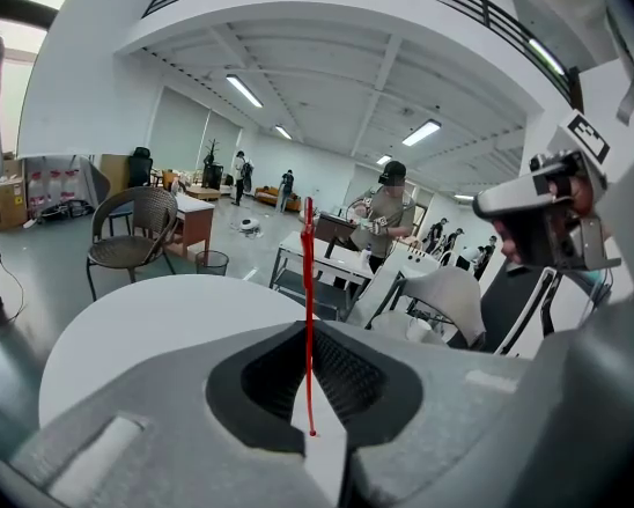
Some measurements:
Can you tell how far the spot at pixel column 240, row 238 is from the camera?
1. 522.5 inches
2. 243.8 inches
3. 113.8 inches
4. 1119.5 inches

3.

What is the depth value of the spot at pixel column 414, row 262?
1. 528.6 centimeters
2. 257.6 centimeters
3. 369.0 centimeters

3.

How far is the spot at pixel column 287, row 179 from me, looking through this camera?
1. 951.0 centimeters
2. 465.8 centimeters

2.

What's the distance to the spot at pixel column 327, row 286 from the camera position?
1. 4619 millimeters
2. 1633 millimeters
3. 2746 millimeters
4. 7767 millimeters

2.

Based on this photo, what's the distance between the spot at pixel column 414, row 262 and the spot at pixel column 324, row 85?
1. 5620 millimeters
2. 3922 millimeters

2.

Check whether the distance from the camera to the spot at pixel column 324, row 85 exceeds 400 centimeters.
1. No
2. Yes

1.

